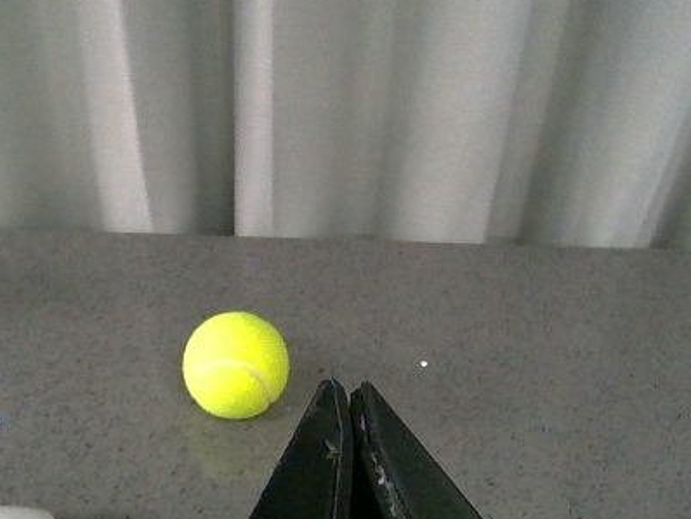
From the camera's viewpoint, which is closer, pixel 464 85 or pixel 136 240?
pixel 464 85

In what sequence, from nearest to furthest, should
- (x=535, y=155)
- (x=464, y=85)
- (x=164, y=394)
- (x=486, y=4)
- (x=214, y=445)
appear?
(x=214, y=445) → (x=164, y=394) → (x=486, y=4) → (x=464, y=85) → (x=535, y=155)

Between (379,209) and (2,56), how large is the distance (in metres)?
0.370

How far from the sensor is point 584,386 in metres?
0.520

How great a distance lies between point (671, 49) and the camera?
0.582 meters

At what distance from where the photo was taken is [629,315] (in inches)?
23.70

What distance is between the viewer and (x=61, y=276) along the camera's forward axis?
0.575 meters

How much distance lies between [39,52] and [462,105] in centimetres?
36.7

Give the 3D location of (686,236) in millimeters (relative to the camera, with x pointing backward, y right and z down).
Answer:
(-737, 345, -23)

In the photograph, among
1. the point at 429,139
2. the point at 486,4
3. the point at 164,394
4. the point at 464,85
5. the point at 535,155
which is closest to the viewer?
the point at 164,394

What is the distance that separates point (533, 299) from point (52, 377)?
39.5 centimetres

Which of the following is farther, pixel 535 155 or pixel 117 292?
pixel 535 155

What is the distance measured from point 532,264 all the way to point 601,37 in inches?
8.12

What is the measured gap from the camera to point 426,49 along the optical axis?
579mm

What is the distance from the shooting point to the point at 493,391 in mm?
507

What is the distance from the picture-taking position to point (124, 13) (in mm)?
512

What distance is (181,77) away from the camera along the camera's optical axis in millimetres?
575

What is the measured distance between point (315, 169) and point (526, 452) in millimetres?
304

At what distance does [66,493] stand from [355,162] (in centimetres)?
38.5

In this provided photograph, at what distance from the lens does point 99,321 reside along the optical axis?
1.734 feet

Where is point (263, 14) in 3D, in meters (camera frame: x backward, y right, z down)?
(-0.522, -0.063, -0.188)

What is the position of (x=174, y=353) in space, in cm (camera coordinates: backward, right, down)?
(-50.5, -12.7, 7.0)

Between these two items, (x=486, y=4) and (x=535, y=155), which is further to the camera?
(x=535, y=155)
